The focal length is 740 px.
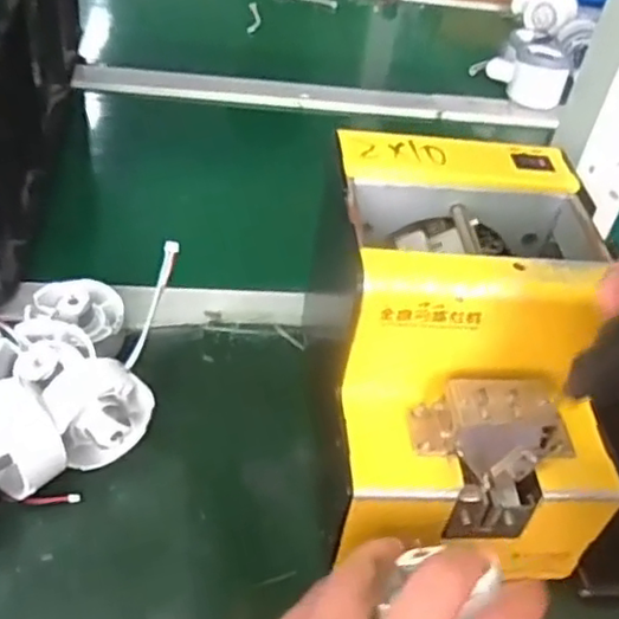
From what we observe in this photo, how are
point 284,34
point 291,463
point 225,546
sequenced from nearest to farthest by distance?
point 225,546 → point 291,463 → point 284,34

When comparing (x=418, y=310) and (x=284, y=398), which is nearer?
(x=418, y=310)

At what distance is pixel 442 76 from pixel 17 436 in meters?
0.922

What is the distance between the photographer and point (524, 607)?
0.810ft

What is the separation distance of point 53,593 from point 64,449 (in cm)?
6.6

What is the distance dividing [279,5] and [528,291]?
2.774 ft

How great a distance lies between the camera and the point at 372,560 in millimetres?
269

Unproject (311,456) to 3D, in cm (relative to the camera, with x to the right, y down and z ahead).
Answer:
(0.1, 7.9, 39.8)

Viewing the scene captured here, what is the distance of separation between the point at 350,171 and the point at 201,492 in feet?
0.584

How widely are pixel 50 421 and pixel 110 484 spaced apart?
0.047 metres

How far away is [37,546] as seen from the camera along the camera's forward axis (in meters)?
0.355

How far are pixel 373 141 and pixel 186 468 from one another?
0.638ft

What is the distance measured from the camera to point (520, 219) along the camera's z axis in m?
0.385

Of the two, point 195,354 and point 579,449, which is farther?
point 195,354

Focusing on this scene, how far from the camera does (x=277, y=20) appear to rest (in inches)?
41.60

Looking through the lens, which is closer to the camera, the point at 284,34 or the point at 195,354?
the point at 195,354

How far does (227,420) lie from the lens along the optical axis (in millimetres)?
418

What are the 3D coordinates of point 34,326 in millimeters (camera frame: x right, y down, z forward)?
(-154, 10, 421)

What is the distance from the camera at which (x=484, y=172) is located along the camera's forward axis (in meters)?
0.378

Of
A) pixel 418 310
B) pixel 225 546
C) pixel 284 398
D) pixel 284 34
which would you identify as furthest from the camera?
pixel 284 34

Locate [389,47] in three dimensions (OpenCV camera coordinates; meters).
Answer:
(0.117, -0.379, 1.090)

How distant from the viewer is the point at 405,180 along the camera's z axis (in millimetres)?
364

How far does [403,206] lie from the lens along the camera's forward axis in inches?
14.81
